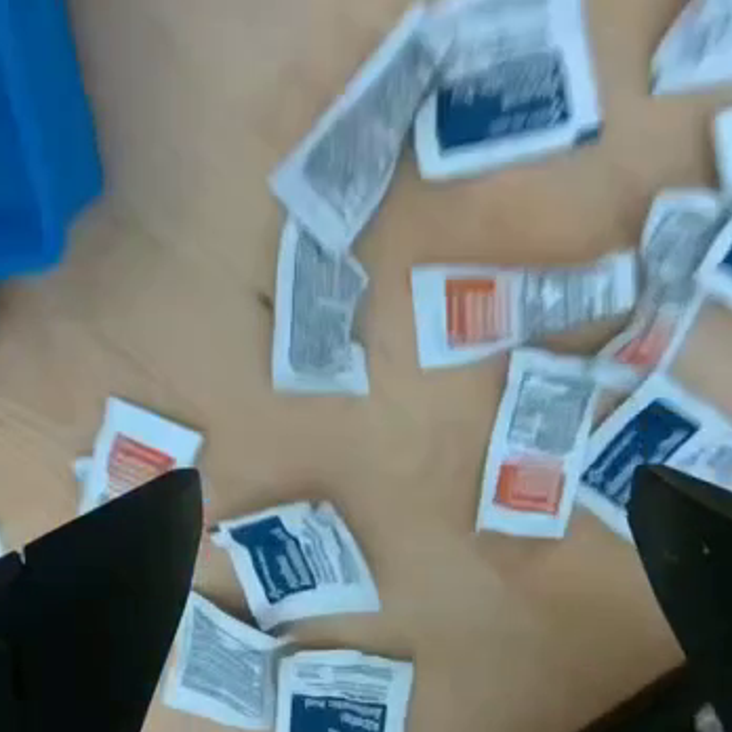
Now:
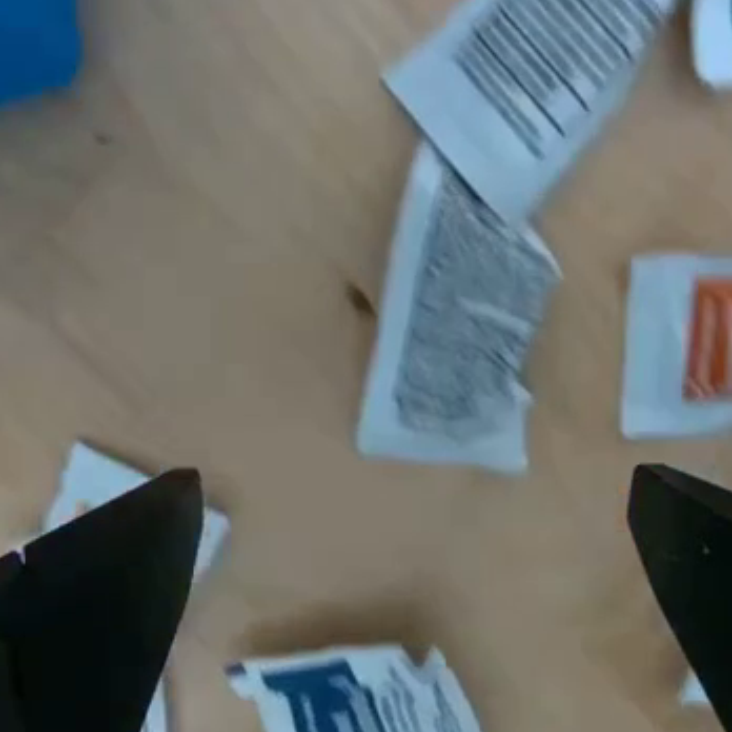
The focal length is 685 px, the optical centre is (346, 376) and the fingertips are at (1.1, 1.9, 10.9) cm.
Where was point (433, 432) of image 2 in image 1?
[312, 373]
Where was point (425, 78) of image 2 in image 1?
[287, 182]
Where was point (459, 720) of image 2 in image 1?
[350, 551]
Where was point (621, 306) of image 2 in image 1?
[409, 296]
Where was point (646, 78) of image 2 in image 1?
[398, 177]
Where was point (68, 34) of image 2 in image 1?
[97, 170]
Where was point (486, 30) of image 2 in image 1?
[314, 157]
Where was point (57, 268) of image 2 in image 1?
[96, 293]
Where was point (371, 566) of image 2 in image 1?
[287, 457]
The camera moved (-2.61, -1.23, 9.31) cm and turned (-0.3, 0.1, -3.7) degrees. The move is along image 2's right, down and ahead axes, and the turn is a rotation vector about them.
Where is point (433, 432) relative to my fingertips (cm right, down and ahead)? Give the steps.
Match in image 1: (312, 373)
Lens distortion: small
Corrected for the turn = (312, 373) rotated by (0.3, -0.1, 3.7) degrees = (311, 367)
Parallax in x = 311 - 433 = -122 px
Pixels from centre = 311 - 346 = -35 px
Depth = (focal length * move right - pixels from centre * move ahead) / parallax = (685 * (-2.61) - (-35) * 9.31) / (-122) = (-1787.85 - (-325.85)) / (-122) = -1462 / (-122) = 12.0 cm
Right of the camera = (x - centre x) * depth / focal length = (433 - 346) * 12.0 / 685 = 1.5 cm
Down from the camera = (y - centre y) * depth / focal length = (432 - 376) * 12.0 / 685 = 1.0 cm
From the fingertips = (right, down, depth) - fingertips = (1.5, 1.0, 12.0) - (1.1, 1.9, 10.9) = (0.4, -0.9, 1.1) cm
Between the fingers? maybe
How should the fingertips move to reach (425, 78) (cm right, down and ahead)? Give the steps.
Match in image 1: (287, 182)
Lens distortion: small
Corrected for the turn = (287, 182) rotated by (0.3, -0.1, 3.7) degrees = (298, 175)
Parallax in x = 298 - 425 = -127 px
Pixels from centre = 298 - 346 = -48 px
Depth = (focal length * move right - pixels from centre * move ahead) / parallax = (685 * (-2.61) - (-48) * 9.31) / (-127) = (-1787.85 - (-446.88)) / (-127) = -1340.97 / (-127) = 10.6 cm
Right of the camera = (x - centre x) * depth / focal length = (425 - 346) * 10.6 / 685 = 1.2 cm
Down from the camera = (y - centre y) * depth / focal length = (78 - 376) * 10.6 / 685 = -4.6 cm
From the fingertips = (right, down, depth) - fingertips = (1.2, -4.6, 10.6) - (1.1, 1.9, 10.9) = (0.1, -6.5, -0.3) cm
Between the fingers? no
